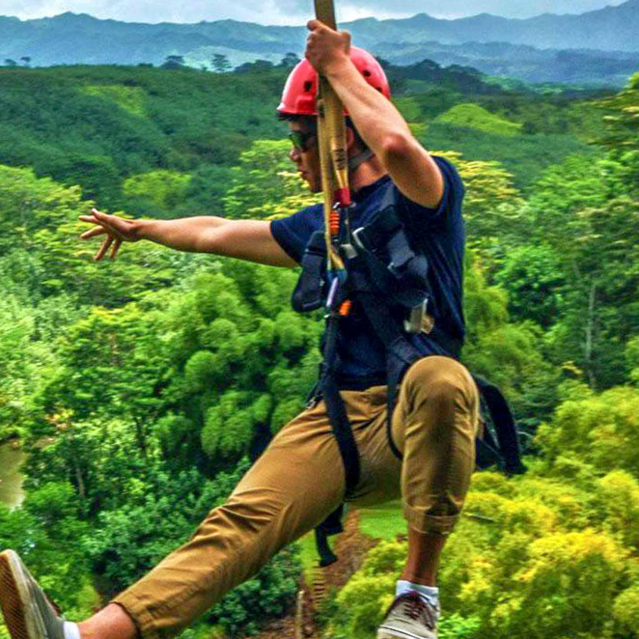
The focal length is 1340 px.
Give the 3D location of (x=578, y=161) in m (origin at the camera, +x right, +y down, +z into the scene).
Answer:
(8.51, -5.18, 44.05)

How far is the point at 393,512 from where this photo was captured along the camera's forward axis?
22.4m

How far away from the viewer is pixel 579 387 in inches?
898

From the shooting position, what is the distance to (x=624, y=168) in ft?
94.0

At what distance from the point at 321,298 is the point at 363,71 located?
22.7 inches

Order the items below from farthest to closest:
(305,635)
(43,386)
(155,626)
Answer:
(43,386) → (305,635) → (155,626)

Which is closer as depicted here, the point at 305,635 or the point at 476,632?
the point at 476,632

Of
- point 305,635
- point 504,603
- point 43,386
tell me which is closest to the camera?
point 504,603

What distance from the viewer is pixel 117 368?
26556mm

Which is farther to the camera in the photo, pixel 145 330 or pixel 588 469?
pixel 145 330

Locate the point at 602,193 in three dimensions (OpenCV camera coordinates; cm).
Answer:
(672, -299, 3186)

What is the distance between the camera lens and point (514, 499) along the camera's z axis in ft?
57.0

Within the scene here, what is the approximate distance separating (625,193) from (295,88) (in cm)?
2579

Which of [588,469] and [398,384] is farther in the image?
[588,469]

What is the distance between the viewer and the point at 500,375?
24.2 metres

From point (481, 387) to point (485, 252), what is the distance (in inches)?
1207

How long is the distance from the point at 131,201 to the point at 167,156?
11235 millimetres

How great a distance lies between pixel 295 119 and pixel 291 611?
2153 cm

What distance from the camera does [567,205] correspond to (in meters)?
31.9

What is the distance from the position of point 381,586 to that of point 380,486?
13.8 meters

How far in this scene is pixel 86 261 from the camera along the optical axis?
43473 mm

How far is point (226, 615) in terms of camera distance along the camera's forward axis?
23661mm

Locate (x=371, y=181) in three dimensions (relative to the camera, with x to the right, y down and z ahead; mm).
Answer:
(127, -339, 3304)
